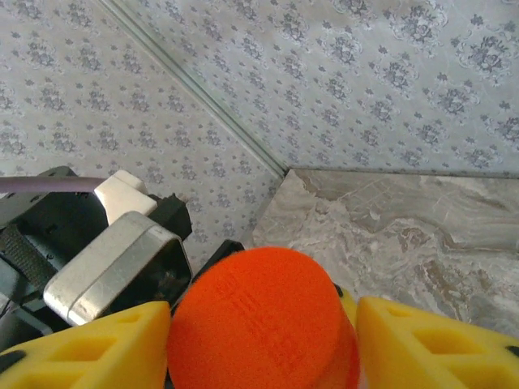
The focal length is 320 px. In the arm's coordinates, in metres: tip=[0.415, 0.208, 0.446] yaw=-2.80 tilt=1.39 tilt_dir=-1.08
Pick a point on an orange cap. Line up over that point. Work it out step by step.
Orange cap: pixel (262, 323)
Spot straight below the gripper: (264, 314)
Gap right in the image ≈ 0.006 m
Gap up in the image ≈ -0.008 m
Image right, in the arm's axes = (cos(yaw), sin(yaw)) = (cos(-2.80), sin(-2.80)) = (-0.942, -0.335)
Image up, in the arm's axes = (-sin(yaw), cos(yaw)) = (0.335, -0.942)
Move = gap right × image right + gap up × image up = 0.006 × (-0.942, -0.335) + (-0.008) × (0.335, -0.942) = (-0.008, 0.006) m
New position = tip + move = (0.415, 0.208) + (-0.008, 0.006) = (0.407, 0.214) m
Length of the move = √((-0.008)² + 0.006²) = 0.010 m
Lined up before moving (within 0.02 m)? 0.010 < 0.02, so yes
